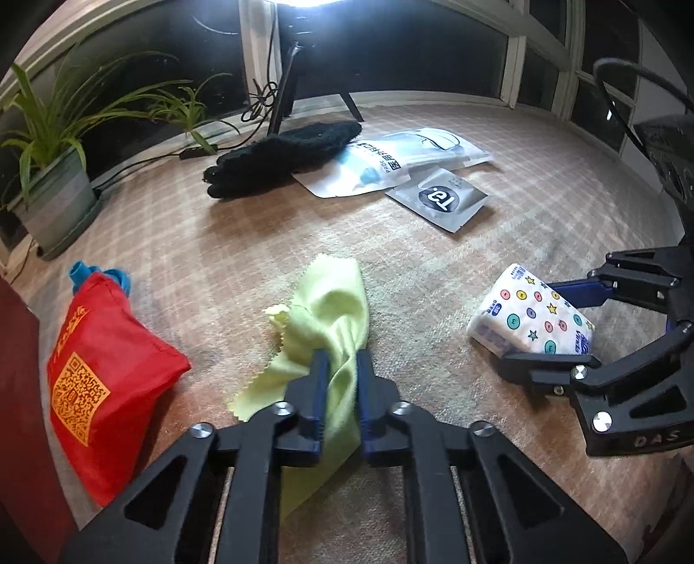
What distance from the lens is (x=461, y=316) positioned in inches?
5.76

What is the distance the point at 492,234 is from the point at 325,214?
14.0 cm

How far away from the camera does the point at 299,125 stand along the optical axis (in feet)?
1.248

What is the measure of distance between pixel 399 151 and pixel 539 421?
0.858ft

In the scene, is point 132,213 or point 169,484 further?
point 132,213

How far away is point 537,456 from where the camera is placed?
8.9cm

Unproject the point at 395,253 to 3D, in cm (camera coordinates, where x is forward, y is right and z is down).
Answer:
(18.0, 3.7, -2.4)

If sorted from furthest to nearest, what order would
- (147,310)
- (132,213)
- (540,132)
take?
(540,132) > (132,213) > (147,310)

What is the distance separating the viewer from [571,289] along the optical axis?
0.119 meters

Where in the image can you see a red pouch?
(103, 377)

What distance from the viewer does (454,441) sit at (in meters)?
0.066

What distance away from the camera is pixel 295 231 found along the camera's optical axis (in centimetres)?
19.8

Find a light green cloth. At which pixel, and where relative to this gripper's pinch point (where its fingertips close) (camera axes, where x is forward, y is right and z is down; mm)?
[329, 303], offset (15, -6, -26)

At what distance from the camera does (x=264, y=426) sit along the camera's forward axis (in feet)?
0.227

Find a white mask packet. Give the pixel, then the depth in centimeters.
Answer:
[407,160], 23.9 centimeters

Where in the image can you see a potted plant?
(52, 195)

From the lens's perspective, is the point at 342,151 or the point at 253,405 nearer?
the point at 253,405

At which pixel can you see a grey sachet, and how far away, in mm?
(440, 198), 216 mm

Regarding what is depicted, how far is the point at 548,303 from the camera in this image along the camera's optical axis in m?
0.113

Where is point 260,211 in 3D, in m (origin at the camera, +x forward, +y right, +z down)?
(0.217, -0.071, -0.067)

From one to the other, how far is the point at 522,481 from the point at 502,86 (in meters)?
1.140

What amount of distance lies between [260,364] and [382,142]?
10.03 inches

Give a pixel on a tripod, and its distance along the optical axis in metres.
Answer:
(282, 95), 0.281 metres
